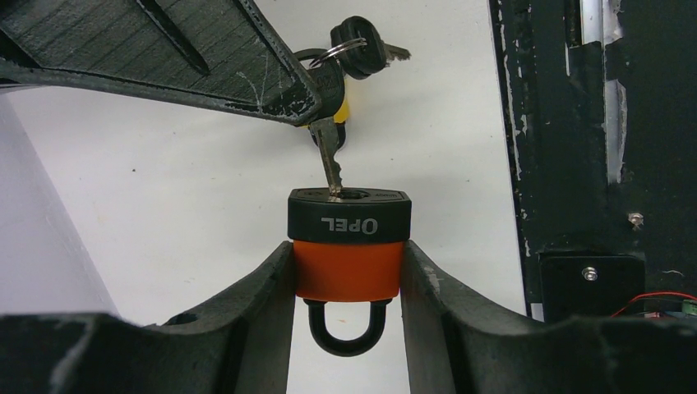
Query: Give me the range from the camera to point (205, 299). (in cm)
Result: 53.1
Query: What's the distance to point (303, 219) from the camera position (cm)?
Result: 13.0
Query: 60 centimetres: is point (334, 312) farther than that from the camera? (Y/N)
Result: N
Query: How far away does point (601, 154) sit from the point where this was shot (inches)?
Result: 9.9
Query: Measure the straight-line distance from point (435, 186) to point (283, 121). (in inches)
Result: 8.7
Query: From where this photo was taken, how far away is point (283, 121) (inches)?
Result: 4.6
